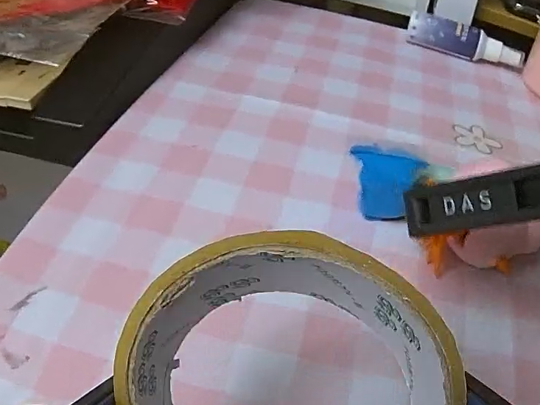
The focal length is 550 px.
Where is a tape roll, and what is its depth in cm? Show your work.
Position in the image: (300, 263)
Edge pixels: (113, 381), (465, 381)
Apparent size = 465 - 113 = 352 px
Actual size ≈ 8.1 cm
Distance = focal length · actual size / apparent size = 550 · 8.1 / 352 = 12.7 cm
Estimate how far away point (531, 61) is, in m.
0.477
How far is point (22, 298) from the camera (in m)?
0.244
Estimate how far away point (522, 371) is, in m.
0.254
